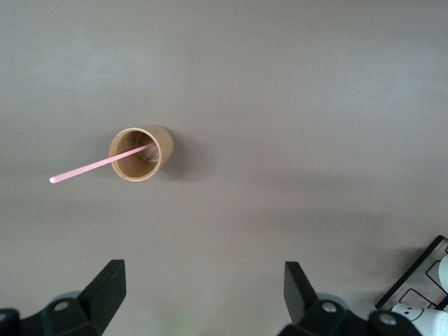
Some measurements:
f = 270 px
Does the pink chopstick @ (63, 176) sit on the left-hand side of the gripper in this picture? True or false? true
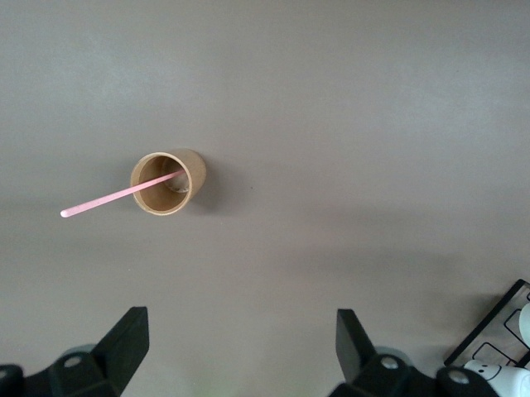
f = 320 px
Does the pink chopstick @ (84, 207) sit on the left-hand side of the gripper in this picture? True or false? true
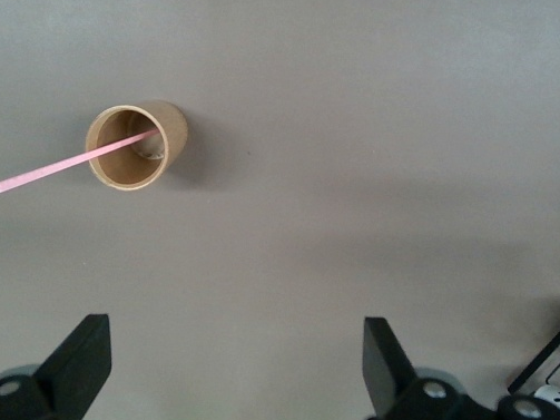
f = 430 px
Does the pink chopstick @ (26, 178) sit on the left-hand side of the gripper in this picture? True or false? true
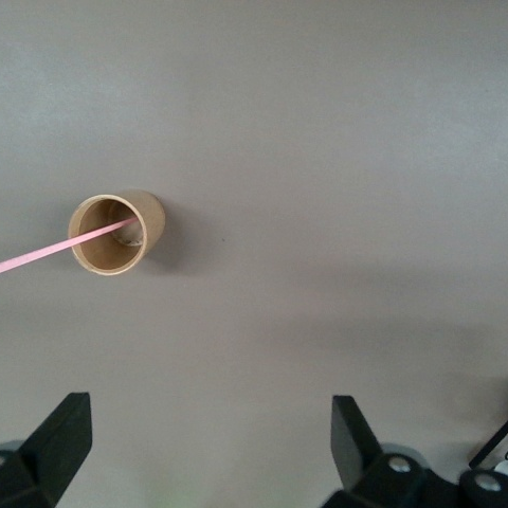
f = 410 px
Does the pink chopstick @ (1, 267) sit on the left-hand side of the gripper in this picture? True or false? true
